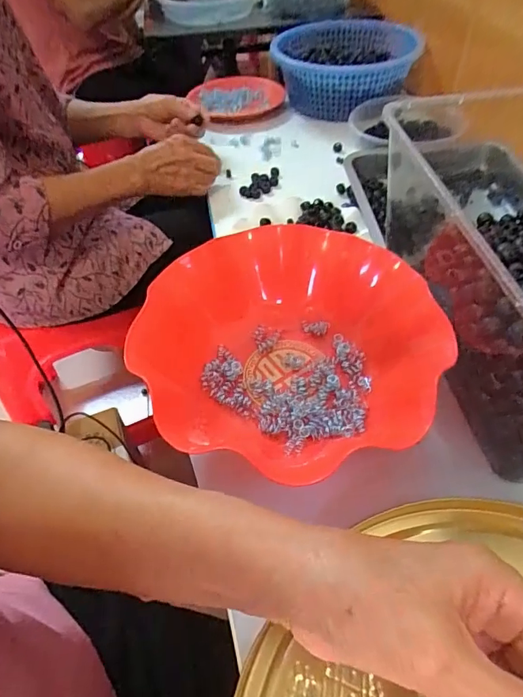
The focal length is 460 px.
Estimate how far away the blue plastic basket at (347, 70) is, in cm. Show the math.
Endpoints: (269, 48), (424, 48)
Actual size: about 30.6 cm
Apparent size = 424 - 269 = 155 px
Distance from the camera = focal length * actual size / apparent size = 460 * 30.6 / 155 = 90.8 cm
